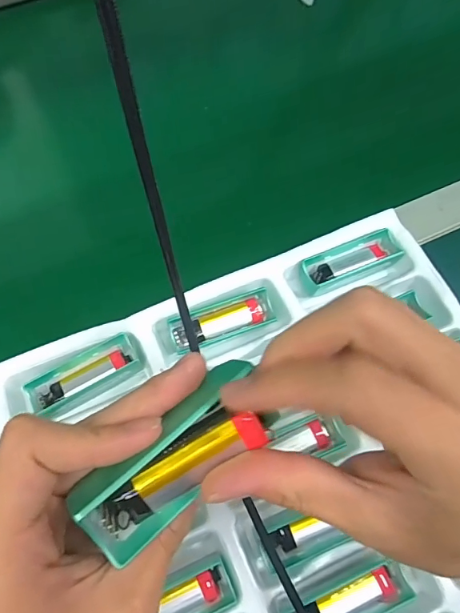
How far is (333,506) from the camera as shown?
149 millimetres

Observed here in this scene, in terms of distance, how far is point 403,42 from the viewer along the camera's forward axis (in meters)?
0.930

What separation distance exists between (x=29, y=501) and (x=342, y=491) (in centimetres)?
9.9

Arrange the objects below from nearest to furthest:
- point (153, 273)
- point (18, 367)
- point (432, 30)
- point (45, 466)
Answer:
1. point (45, 466)
2. point (18, 367)
3. point (153, 273)
4. point (432, 30)

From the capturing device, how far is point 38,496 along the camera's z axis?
0.136m

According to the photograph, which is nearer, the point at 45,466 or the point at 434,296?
the point at 45,466

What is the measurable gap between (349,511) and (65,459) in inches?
3.69

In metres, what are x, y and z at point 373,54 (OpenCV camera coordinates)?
(0.294, -0.517, 0.962)

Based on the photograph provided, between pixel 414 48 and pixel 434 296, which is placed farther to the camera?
pixel 414 48

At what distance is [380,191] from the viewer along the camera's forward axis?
725 mm

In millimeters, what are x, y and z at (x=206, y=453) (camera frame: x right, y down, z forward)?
(-8, 50, 152)

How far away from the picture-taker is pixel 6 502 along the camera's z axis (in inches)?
5.18

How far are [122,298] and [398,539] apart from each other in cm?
60.2

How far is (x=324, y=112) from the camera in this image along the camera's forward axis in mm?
809

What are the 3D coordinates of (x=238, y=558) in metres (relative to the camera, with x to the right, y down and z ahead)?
(0.005, 0.159, 0.279)

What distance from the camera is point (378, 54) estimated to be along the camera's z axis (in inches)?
37.73

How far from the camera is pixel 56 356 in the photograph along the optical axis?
323mm

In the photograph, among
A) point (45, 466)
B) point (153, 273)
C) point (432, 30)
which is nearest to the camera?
point (45, 466)

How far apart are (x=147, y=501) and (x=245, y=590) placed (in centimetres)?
16.6

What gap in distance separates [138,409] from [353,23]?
102.2 cm

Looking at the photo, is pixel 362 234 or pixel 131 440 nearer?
pixel 131 440

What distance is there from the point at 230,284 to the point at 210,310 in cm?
2.6

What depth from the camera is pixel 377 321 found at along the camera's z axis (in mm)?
146
